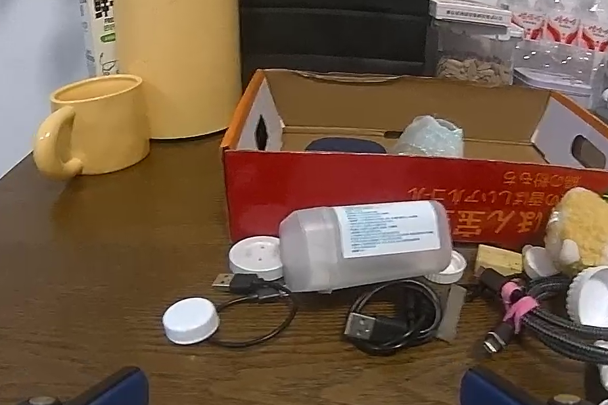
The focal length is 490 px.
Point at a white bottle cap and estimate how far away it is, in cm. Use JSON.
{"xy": [189, 322], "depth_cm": 25.4}
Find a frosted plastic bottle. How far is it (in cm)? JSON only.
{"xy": [342, 245], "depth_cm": 24.2}
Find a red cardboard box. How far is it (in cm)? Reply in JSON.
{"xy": [532, 144], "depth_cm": 51.4}
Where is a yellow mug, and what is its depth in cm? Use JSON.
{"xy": [94, 132], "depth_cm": 41.5}
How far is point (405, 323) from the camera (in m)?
0.250
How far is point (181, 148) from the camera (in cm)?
49.0
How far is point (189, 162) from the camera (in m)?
0.457
